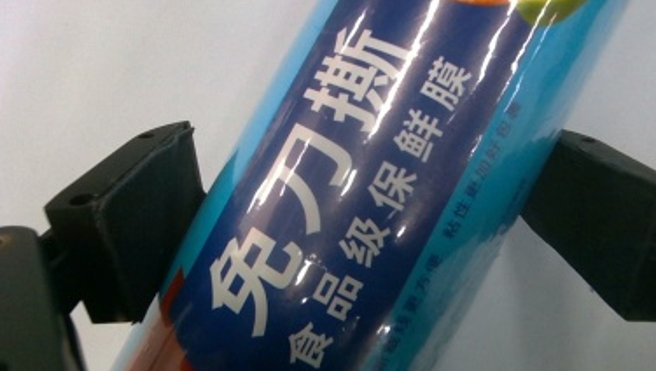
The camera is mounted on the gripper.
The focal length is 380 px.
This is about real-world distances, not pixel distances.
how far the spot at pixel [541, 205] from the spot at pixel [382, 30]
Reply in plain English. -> 0.058 metres or so.
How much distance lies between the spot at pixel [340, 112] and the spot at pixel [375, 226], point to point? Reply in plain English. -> They're about 0.024 metres apart.
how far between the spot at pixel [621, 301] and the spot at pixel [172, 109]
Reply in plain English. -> ~0.129 metres
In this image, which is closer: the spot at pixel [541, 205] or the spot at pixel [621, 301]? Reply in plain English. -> The spot at pixel [621, 301] is nearer the lens.
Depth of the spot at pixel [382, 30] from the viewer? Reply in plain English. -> About 0.069 metres.
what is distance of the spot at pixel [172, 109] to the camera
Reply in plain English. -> That's 0.124 metres.
